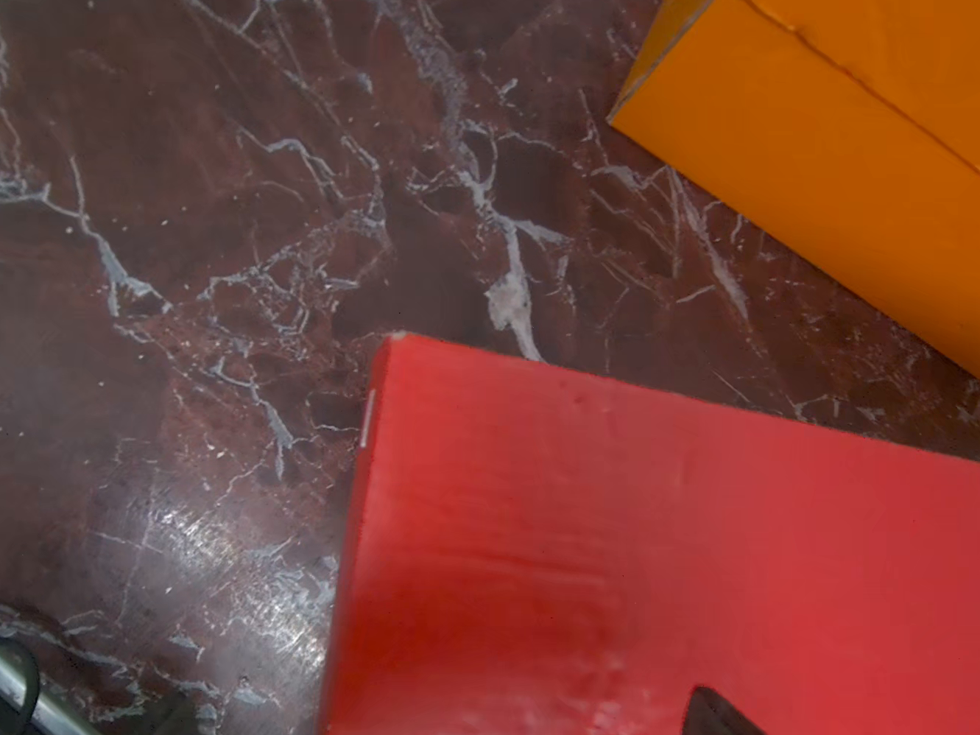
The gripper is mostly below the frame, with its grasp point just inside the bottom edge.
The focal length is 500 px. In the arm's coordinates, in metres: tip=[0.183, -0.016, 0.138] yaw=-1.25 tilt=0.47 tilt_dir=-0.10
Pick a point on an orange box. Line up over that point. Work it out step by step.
Orange box: pixel (922, 132)
Spot straight below the gripper: (378, 536)
Offset right in the image ≈ 0.179 m
Offset up in the image ≈ 0.141 m
Image right, in the arm's axes = (cos(yaw), sin(yaw)) = (cos(-1.25), sin(-1.25)) = (0.315, -0.949)
Image up, in the arm's axes = (-sin(yaw), cos(yaw)) = (0.949, 0.315)
Move = offset right * image right + offset up * image up = 0.179 * (0.315, -0.949) + 0.141 * (0.949, 0.315) = (0.190, -0.125) m
Target = tip + move = (0.183, -0.016) + (0.190, -0.125) = (0.373, -0.141) m
Distance to move = sqrt(0.190^2 + (-0.125)^2) = 0.227 m
Lined up already (within 0.02 m)? 0.227 >= 0.02, so no
